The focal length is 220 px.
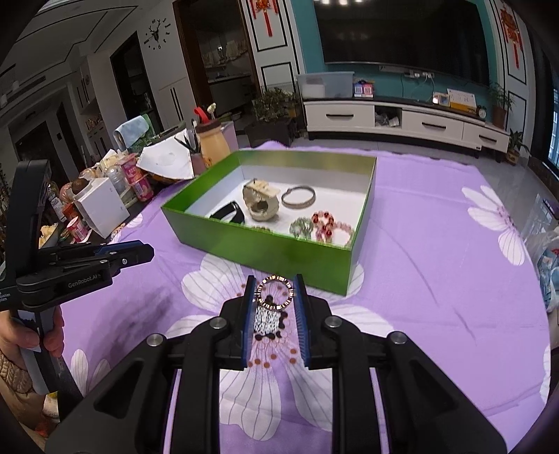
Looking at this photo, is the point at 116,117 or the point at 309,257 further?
the point at 116,117

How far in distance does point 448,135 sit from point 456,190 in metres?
1.61

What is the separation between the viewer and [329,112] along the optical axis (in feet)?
5.21

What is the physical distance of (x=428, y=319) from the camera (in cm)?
16.7

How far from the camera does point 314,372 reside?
0.16 m

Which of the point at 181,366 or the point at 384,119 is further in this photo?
the point at 384,119

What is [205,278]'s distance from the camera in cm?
27.0

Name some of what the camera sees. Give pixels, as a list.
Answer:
- gold-toned ring bracelet (275,292)
- pale watch (260,204)
- plain metal bangle (298,196)

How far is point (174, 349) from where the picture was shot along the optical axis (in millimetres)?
67

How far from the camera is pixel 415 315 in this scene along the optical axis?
17.6cm

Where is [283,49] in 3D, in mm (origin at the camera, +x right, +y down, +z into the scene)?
(69, -1706, 1535)

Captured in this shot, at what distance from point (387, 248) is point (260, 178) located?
28.6cm

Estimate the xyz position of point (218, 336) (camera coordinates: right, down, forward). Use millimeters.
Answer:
(-22, 41, 72)

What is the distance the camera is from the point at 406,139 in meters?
1.49

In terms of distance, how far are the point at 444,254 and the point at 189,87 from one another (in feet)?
9.60

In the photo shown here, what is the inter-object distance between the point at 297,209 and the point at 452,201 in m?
0.29

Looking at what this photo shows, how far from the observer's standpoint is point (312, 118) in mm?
1682

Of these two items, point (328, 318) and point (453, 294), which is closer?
point (328, 318)
